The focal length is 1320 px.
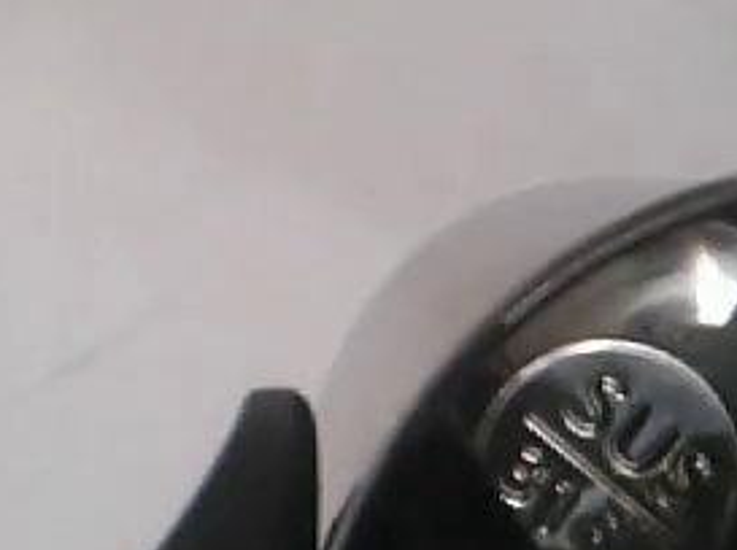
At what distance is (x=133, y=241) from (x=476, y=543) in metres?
0.22

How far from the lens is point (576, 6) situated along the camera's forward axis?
0.30 m

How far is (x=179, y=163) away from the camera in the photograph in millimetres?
308

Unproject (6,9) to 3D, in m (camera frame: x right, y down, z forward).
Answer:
(-0.090, -0.066, 0.323)

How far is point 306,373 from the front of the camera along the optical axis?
0.29 m

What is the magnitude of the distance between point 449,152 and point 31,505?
4.76 inches

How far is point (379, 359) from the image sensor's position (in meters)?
0.29

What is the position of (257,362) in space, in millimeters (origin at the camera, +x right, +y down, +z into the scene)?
(-24, 19, 295)

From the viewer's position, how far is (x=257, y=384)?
294 mm

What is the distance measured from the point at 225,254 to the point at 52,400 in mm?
51

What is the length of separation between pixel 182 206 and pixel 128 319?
28 mm

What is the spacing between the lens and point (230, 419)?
29.4 cm

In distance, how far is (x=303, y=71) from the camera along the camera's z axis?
30.7cm

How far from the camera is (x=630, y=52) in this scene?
294 mm

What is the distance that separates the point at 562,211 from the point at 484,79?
36mm

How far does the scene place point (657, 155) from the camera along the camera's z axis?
289 millimetres

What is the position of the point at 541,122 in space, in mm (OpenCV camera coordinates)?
(39, -34, 295)

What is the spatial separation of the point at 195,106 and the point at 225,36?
0.061ft
